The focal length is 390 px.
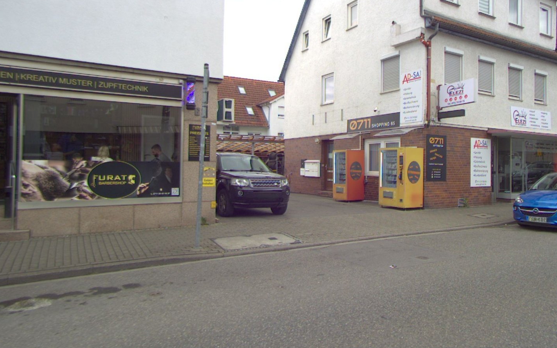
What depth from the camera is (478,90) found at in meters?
13.9

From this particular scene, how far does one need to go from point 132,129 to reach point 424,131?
892 cm

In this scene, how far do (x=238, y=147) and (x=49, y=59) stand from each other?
24.1 meters

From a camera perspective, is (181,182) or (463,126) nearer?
(181,182)

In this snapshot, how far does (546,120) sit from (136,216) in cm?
1679

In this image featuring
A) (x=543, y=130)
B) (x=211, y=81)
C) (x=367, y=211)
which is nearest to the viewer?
(x=211, y=81)

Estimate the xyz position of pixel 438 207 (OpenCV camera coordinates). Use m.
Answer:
(5.27, 1.06, 12.44)

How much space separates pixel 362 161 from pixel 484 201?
4.72m

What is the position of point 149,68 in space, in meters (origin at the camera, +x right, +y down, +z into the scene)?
(-2.74, -2.16, 8.26)

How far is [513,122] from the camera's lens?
14.8m

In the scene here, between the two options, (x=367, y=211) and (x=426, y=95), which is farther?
(x=426, y=95)

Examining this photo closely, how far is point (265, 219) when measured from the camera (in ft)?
31.2

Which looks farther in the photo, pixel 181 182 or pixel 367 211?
pixel 367 211

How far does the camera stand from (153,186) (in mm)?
8474

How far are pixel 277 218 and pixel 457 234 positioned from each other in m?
4.20

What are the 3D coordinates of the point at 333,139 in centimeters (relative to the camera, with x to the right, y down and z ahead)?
(245, -148, 1673)

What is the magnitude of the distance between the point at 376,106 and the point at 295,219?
6642 millimetres

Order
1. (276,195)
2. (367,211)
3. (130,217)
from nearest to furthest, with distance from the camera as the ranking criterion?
(130,217), (276,195), (367,211)

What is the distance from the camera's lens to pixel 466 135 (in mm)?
13501

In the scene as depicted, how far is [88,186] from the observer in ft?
25.9

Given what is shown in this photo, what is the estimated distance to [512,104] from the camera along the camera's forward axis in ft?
48.4

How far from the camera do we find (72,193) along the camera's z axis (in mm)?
7778

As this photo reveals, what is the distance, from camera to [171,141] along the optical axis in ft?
34.8
